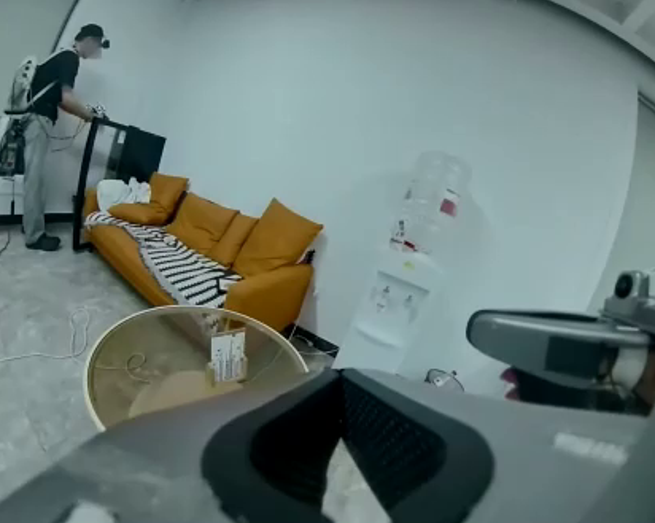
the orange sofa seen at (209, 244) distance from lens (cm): 135
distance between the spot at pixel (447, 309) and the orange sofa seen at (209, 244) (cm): 140
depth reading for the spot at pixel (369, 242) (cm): 128
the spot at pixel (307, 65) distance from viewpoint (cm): 123
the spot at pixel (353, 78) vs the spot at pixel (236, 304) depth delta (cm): 31
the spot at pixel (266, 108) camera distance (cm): 136
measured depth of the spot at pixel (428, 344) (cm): 125
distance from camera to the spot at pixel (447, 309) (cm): 120
